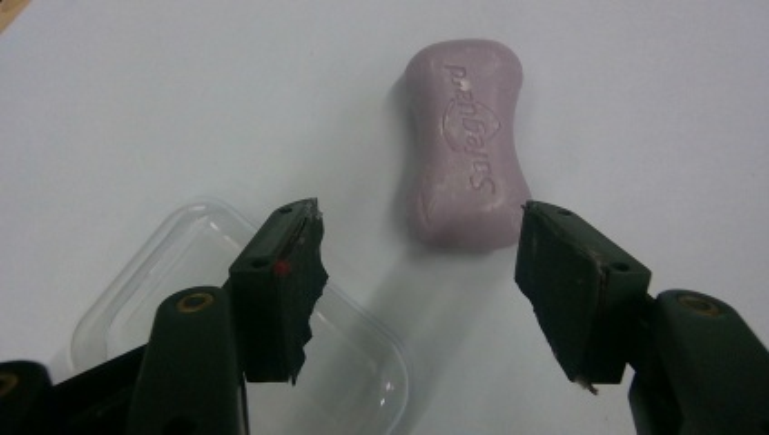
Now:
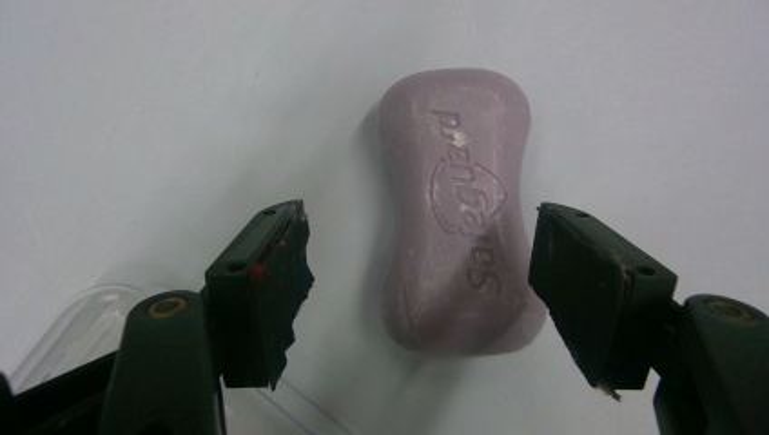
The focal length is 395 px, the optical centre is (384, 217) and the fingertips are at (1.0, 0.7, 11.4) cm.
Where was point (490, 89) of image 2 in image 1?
[489, 50]
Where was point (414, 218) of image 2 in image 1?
[431, 142]
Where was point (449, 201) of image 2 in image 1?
[457, 128]
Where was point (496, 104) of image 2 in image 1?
[493, 60]
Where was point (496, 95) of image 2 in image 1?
[493, 54]
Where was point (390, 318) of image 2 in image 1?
[412, 216]
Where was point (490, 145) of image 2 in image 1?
[489, 90]
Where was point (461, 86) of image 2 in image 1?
[467, 48]
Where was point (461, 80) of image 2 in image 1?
[467, 44]
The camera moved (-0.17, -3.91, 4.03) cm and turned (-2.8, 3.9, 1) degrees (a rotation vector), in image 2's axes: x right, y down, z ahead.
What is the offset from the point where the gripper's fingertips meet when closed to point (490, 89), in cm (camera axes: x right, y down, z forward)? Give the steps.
Match in image 1: (489, 50)
Lens distortion: small
With the camera's turn undone = (489, 50) rotated by (2.8, -3.9, -1) degrees = (460, 28)
Parallax in y = 28 - 89 = -61 px
Pixels from centre = 28 - 217 = -189 px
Depth = (focal length * move down - pixels from centre * move ahead) / parallax = (395 * (-3.91) - (-189) * 4.03) / (-61) = (-1544.45 - (-761.67)) / (-61) = -782.78 / (-61) = 12.8 cm
Right of the camera = (x - centre x) * depth / focal length = (490 - 384) * 12.8 / 395 = 3.4 cm
Down from the camera = (y - centre y) * depth / focal length = (89 - 217) * 12.8 / 395 = -4.1 cm
From the fingertips = (right, down, depth) - fingertips = (3.4, -4.1, 12.8) - (1.0, 0.7, 11.4) = (2.4, -4.8, 1.4) cm
Would closing now pinch that exact spot? no
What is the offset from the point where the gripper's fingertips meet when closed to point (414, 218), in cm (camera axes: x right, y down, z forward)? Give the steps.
Match in image 1: (431, 142)
Lens distortion: small
With the camera's turn undone = (431, 142) rotated by (2.8, -3.9, -1) degrees = (403, 122)
Parallax in y = 122 - 218 = -96 px
Pixels from centre = 122 - 217 = -95 px
Depth = (focal length * move down - pixels from centre * move ahead) / parallax = (395 * (-3.91) - (-95) * 4.03) / (-96) = (-1544.45 - (-382.85)) / (-96) = -1161.6 / (-96) = 12.1 cm
Right of the camera = (x - centre x) * depth / focal length = (414 - 384) * 12.1 / 395 = 0.9 cm
Down from the camera = (y - centre y) * depth / focal length = (218 - 217) * 12.1 / 395 = 0.0 cm
From the fingertips = (right, down, depth) - fingertips = (0.9, 0.0, 12.1) - (1.0, 0.7, 11.4) = (-0.1, -0.7, 0.7) cm
Would closing now pinch that exact spot? maybe
